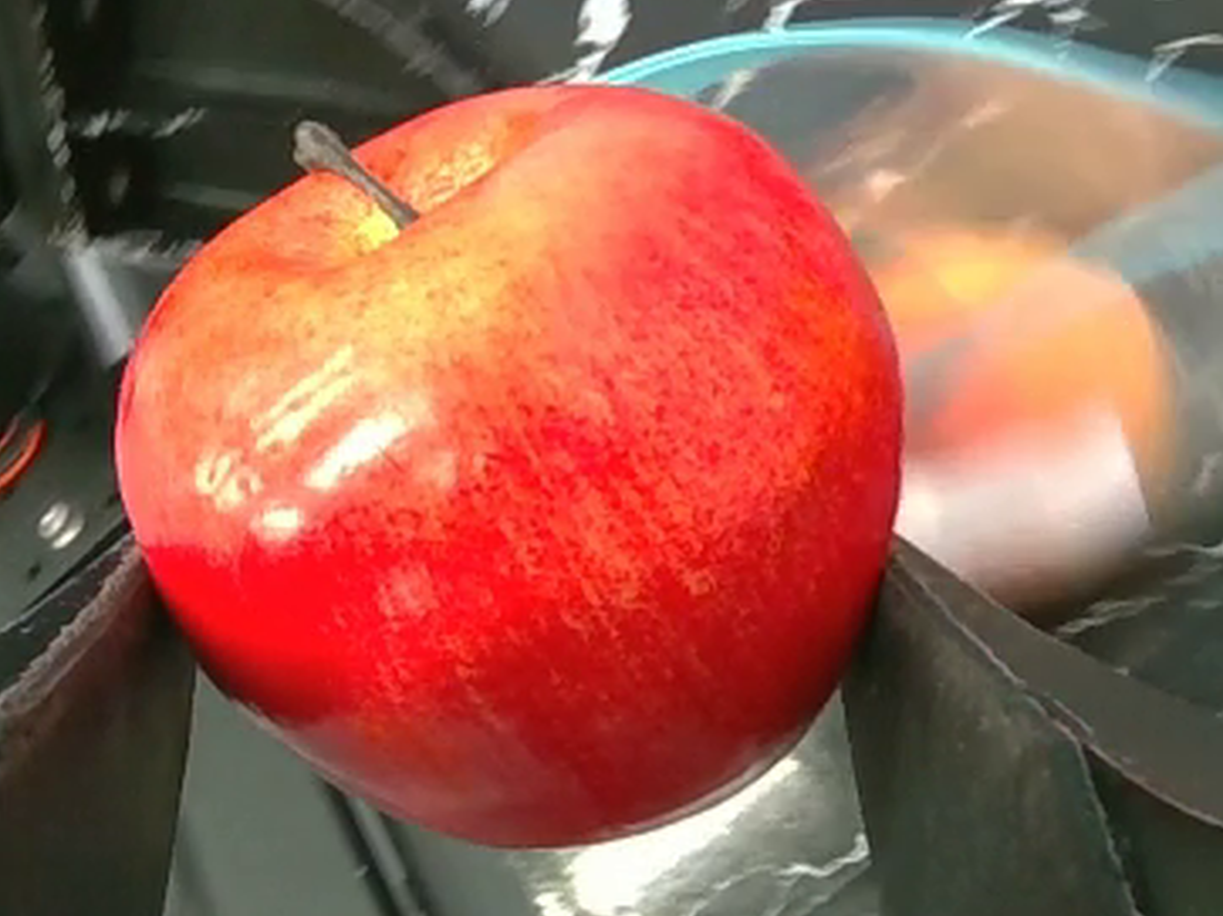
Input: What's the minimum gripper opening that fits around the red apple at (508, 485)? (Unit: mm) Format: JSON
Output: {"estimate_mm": 71}
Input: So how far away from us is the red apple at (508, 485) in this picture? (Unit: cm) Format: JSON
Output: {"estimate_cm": 10.5}
